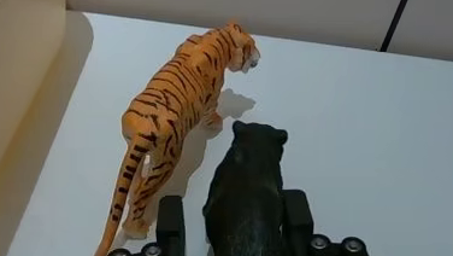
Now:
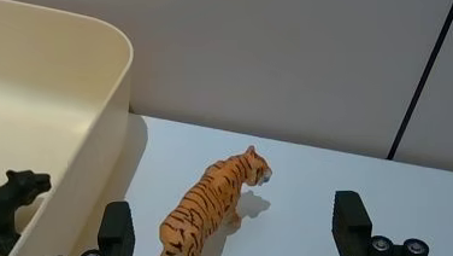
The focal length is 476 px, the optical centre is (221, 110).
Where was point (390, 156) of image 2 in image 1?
[384, 47]
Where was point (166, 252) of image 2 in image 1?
[135, 148]
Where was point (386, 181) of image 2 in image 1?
[384, 73]
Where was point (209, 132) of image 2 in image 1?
[169, 28]
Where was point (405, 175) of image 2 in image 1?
[404, 66]
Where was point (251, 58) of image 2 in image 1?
out of view
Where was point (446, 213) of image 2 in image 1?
out of view
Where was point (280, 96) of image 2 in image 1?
out of view
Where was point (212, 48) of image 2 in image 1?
out of view
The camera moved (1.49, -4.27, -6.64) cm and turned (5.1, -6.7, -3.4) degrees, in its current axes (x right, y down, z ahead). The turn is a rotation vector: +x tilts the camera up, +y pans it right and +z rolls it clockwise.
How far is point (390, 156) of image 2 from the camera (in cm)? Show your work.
Same point in image 1: (384, 47)
Lens distortion: small
With the camera's turn undone = (384, 47) rotated by (-5.1, 6.7, 3.4) degrees = (450, 100)
Parallax in x = 450 - 390 = 60 px
Pixels from centre = 450 - 221 = 229 px
Depth = (focal length * move right - pixels from centre * move ahead) / parallax = (476 * 1.49 - 229 * (-6.64)) / 60 = (709.24 - (-1520.56)) / 60 = 2229.8 / 60 = 37.2 cm
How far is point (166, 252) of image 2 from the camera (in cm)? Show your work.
Same point in image 1: (135, 148)
Lens distortion: small
With the camera's turn undone = (135, 148) rotated by (-5.1, 6.7, 3.4) degrees = (188, 187)
Parallax in y = 187 - 252 = -65 px
Pixels from centre = 187 - 110 = 77 px
Depth = (focal length * move down - pixels from centre * move ahead) / parallax = (476 * (-4.27) - 77 * (-6.64)) / (-65) = (-2032.52 - (-511.28)) / (-65) = -1521.24 / (-65) = 23.4 cm
